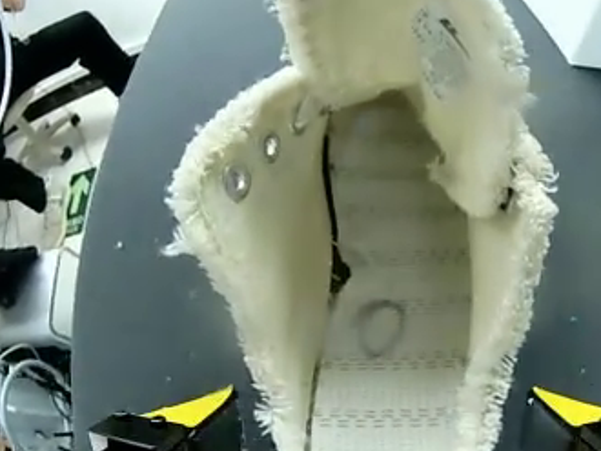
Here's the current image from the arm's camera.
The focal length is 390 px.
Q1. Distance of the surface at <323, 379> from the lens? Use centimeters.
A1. 14.9 cm.

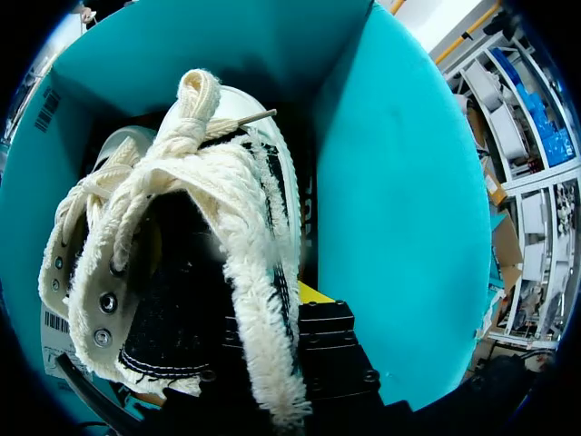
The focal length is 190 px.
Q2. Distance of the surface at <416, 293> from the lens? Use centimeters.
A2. 6.7 cm.

